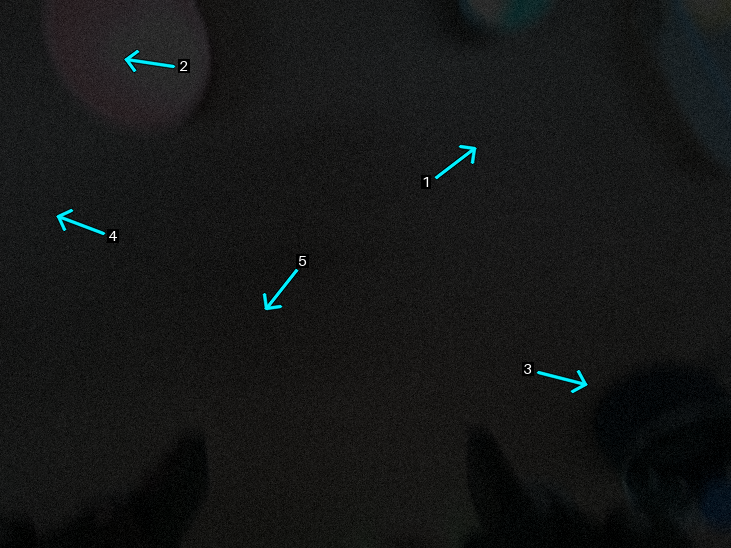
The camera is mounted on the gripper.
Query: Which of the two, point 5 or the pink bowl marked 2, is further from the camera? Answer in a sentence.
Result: Between point 5 and the pink bowl marked 2, the more distant from the lens is point 5.
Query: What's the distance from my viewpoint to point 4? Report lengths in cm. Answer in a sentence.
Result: As far as I can tell, point 4 is 48cm from the camera.
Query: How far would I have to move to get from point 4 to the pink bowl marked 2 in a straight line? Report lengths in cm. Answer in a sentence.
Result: The estimated distance from the pink bowl marked 2 to point 4 is 19cm.
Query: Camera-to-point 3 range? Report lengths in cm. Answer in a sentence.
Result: Point 3 has a depth from the camera of 55cm.
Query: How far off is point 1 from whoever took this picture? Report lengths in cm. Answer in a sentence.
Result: The camera sees point 1 at a depth of 44cm.
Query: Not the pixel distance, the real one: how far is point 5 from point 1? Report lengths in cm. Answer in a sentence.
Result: Measured point to point, point 5 and point 1 are 29cm apart.
